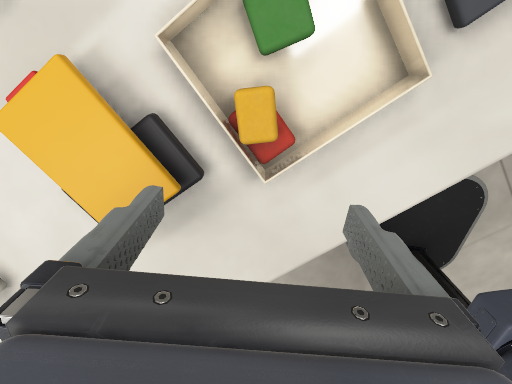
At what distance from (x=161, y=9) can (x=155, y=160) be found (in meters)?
0.194

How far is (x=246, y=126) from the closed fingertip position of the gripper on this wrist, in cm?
19.3

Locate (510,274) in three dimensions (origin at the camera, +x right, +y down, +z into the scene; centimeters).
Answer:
(142.7, 46.3, 150.2)

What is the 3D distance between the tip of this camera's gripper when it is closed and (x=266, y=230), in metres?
0.323

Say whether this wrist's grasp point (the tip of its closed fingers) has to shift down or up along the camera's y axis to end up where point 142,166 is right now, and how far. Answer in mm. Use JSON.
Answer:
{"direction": "up", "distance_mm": 46}

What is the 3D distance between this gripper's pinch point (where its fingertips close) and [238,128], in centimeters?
19.9

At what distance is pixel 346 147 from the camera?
1.368 ft

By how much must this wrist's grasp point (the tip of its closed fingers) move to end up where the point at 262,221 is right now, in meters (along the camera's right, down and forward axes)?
(0.011, 0.041, 0.309)

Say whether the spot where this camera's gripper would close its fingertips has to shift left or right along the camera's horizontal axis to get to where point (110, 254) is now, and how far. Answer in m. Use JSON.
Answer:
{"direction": "left", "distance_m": 0.055}

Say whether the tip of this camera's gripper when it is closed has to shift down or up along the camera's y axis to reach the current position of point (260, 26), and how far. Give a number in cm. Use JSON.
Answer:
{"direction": "up", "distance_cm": 20.7}

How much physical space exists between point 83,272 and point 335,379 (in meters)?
0.067

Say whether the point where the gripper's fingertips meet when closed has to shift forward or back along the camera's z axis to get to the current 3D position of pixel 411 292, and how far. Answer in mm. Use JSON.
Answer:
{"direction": "back", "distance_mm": 67}

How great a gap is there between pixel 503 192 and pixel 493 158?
120.2 cm

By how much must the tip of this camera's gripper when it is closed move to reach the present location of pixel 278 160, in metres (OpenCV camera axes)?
(0.035, -0.060, 0.258)

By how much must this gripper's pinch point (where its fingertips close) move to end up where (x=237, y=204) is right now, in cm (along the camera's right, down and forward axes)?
(-3.2, 1.1, 29.6)

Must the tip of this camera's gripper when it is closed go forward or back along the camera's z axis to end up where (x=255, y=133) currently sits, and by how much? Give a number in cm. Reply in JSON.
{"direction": "forward", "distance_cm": 17.3}

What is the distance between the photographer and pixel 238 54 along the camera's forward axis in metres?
0.360

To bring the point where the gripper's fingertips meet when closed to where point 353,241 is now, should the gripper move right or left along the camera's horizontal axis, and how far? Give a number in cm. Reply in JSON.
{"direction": "right", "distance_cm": 5.5}

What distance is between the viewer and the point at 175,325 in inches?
2.37

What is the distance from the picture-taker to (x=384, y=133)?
407 mm
